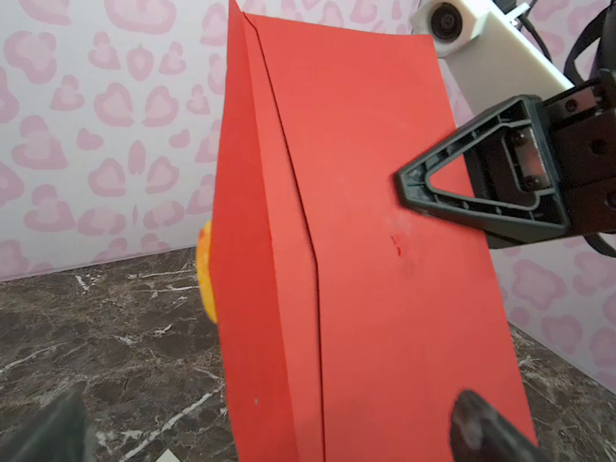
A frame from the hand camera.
- What's the distance from my viewpoint to the surface at <11, 127> in cm?
= 46.2
- Hey, which is nearer the camera, the surface at <450, 217> or the surface at <209, 438>?
= surface at <450, 217>
- Find the distance between the surface at <176, 30> and the surface at <450, 217>. I need it in cm.
= 52.7
- Which one is more in the foreground, the surface at <480, 366> or the surface at <478, 26>?
= surface at <480, 366>
- Give the depth of the surface at <297, 119> relative to the camera. I need it in cm.
= 15.2
- Estimate how far the surface at <480, 366> lies from the surface at <297, 119> in the physical scene. I need it in cm.
= 12.0
- Compute the depth of the surface at <176, 30> in camera coordinates. I need it in cm.
= 54.2
- Tell me the distance between the surface at <478, 26> and the surface at <11, 127>. I need it in cm.
= 54.5
